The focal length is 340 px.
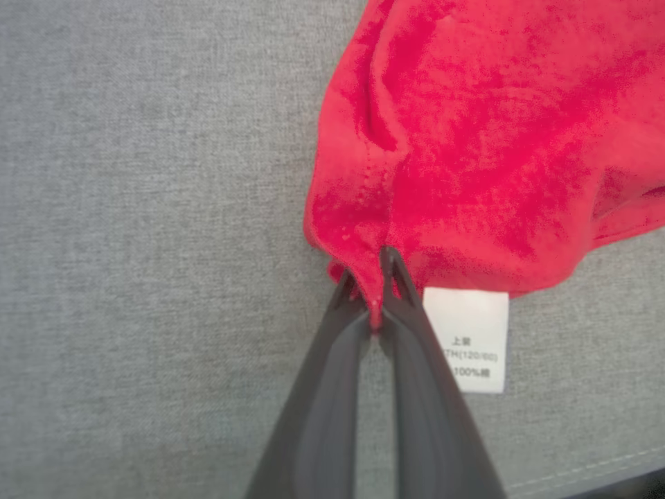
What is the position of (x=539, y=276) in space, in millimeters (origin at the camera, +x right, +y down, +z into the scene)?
(70, 9, 109)

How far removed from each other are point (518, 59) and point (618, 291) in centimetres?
10.0

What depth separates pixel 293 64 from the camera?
5.08 inches

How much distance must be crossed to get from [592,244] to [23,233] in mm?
199

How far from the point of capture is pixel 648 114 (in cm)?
12.1

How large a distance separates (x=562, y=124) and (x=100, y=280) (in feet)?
0.570

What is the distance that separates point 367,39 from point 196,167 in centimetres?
8.0

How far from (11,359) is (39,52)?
11.0 centimetres

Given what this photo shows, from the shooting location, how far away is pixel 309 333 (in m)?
0.113

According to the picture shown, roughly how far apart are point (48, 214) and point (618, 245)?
20.6 cm

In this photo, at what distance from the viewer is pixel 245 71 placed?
128mm

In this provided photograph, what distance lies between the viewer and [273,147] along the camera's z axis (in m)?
0.122

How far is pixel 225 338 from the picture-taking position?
0.112 m

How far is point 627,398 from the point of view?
0.118m

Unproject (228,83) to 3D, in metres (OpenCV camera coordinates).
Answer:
(-0.038, -0.062, 0.126)

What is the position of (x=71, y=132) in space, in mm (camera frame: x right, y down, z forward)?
(-90, -41, 121)

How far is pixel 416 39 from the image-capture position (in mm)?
126

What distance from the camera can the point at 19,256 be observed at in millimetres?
113
